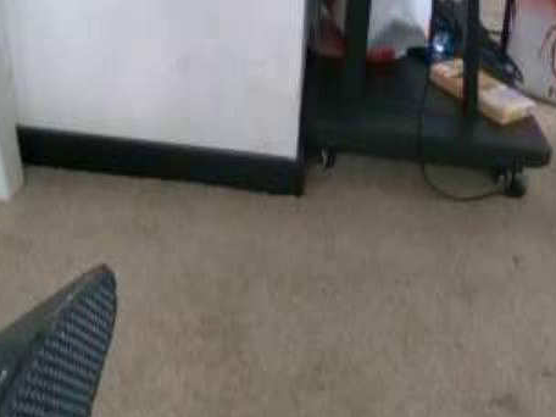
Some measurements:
Operator: In this image, is the black cart at 418,120 over 2000 mm away from the camera? (yes/no)
Robot: no
Operator: Tell me the distance from the viewpoint to the point at 143,328.
Robot: 694 mm
Operator: Tell me the distance between the camera and the point at 24,51.
Robot: 868 mm
